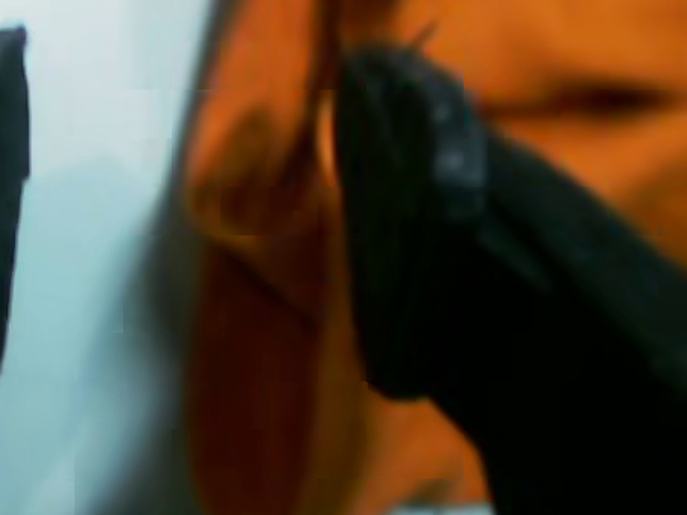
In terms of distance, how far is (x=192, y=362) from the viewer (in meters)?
0.142

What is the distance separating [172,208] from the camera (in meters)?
0.137

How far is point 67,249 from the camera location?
127 millimetres

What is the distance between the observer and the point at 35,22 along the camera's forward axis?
119 millimetres

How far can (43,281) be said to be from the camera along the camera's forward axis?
124 millimetres

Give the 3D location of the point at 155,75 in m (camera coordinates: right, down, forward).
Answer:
(-0.031, -0.030, 0.133)

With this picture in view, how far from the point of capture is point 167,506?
5.57 inches

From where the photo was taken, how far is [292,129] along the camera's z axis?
138 millimetres

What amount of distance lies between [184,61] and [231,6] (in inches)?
0.53

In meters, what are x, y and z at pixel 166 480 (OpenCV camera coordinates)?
(-0.030, 0.037, 0.141)

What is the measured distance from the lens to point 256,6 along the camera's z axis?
13.6 cm

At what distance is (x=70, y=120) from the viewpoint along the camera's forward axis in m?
0.125

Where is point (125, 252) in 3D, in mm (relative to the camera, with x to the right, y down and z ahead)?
(-36, -1, 133)
